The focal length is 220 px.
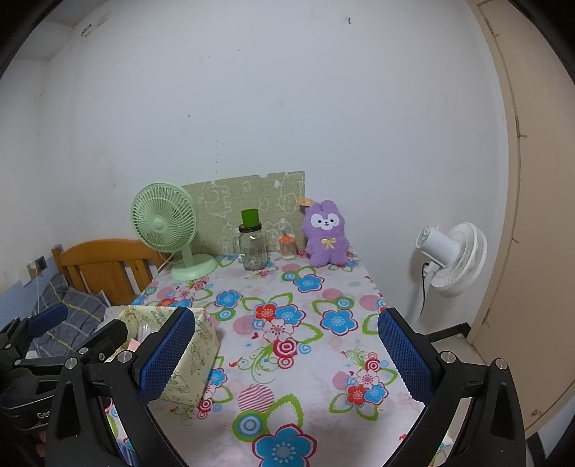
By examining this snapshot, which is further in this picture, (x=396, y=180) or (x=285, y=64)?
(x=396, y=180)

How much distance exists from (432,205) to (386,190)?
23.3 cm

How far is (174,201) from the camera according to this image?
0.536m

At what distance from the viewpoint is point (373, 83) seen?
22.81 inches

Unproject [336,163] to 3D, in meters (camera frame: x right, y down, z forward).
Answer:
(0.173, -0.281, 0.703)

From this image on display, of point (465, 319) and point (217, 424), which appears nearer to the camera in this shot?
point (217, 424)

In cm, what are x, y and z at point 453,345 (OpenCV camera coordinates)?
(106.4, 63.0, 99.7)

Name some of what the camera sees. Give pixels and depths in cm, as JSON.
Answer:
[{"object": "small orange-lidded jar", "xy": [288, 246], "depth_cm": 72.6}]

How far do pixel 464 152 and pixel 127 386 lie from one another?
110.0 centimetres

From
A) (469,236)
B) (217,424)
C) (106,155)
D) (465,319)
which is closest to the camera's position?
(217,424)

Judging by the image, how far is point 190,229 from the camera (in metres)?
0.586

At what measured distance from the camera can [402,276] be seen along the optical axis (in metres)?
0.864

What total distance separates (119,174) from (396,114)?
110.8cm

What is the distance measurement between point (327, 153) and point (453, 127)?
58.0 cm

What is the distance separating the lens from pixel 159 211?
0.531 meters

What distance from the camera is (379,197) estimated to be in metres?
0.742

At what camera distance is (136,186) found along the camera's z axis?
0.718m

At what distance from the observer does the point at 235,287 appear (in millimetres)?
605
